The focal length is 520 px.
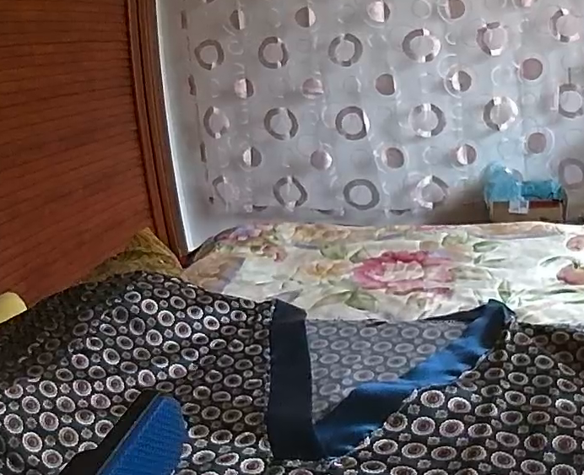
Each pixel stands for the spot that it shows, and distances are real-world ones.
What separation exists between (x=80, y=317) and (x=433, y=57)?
1.82 m

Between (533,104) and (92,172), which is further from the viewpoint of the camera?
(533,104)

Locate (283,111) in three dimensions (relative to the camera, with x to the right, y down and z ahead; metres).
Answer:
(-0.048, -0.530, 2.200)

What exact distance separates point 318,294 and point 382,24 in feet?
4.23

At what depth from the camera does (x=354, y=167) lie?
217.5 centimetres

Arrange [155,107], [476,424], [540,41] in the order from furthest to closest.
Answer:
[540,41], [155,107], [476,424]

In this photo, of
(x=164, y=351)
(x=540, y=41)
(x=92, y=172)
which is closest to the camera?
(x=164, y=351)

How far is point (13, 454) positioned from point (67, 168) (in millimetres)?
909

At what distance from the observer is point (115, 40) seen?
1258 millimetres

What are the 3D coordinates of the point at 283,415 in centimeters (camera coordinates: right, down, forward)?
(-1.0, 12.8, 36.8)

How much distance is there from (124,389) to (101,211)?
0.90 metres

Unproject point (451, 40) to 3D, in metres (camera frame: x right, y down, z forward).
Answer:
(0.596, -0.780, 1.887)

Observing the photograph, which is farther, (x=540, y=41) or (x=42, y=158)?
(x=540, y=41)

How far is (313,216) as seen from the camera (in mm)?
2296

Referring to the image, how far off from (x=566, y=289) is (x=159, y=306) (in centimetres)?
87.7

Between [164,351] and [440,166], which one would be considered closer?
[164,351]

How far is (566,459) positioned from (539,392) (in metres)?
0.07

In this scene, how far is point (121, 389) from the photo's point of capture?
0.42 meters

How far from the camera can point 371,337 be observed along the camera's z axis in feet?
1.50

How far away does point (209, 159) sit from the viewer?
2.38 metres

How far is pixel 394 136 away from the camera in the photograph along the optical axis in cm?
208.0

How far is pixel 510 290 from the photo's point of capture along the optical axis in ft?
3.47

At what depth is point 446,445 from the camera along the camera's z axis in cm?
30.8
